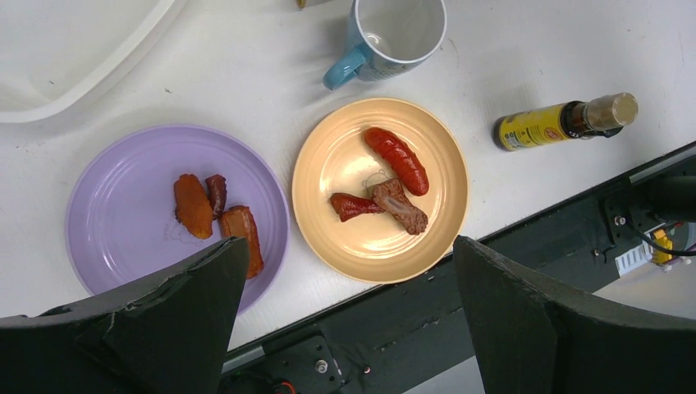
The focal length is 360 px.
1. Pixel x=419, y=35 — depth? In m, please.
0.336 meters.
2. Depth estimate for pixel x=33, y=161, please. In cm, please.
32.7 centimeters.
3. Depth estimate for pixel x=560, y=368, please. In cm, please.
7.2 centimeters.
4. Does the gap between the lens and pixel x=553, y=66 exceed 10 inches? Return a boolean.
True
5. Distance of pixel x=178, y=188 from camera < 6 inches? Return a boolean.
False
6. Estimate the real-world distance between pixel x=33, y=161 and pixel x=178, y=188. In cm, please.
13.2 centimeters.
